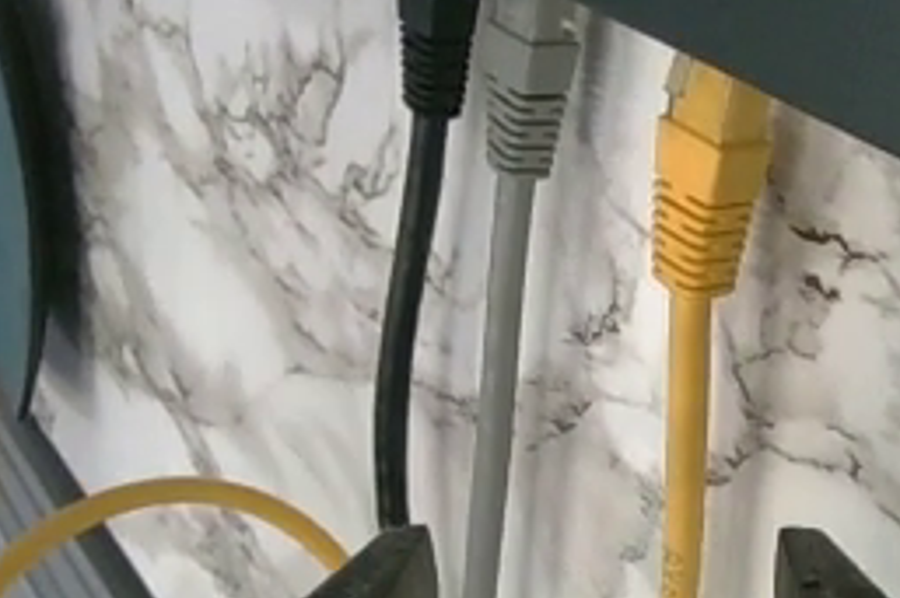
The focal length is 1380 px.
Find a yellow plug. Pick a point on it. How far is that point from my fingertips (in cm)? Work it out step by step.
Where the fingertips would meet: at (601, 563), depth ~ 14.9 cm
Yellow plug: at (712, 145), depth ~ 16.7 cm
Ahead = object depth - fingertip depth = 16.7 - 14.9 = 1.8 cm
Right of the fingertips ~ 1.3 cm
Down from the fingertips ~ -4.8 cm
Total distance = sqrt(ahead**2 + right**2 + down**2) = sqrt(1.8**2 + 1.3**2 + (-4.8)**2) = 5.3 cm
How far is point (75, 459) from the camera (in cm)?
55.3
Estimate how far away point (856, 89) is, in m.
0.13
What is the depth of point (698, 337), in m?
0.18
